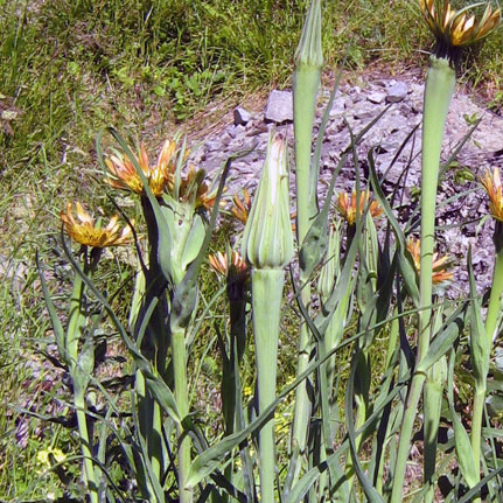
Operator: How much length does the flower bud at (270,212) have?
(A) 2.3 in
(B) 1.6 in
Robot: A
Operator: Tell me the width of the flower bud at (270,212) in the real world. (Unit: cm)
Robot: 1.7 cm
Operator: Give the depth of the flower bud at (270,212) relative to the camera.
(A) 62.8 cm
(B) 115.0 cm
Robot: A
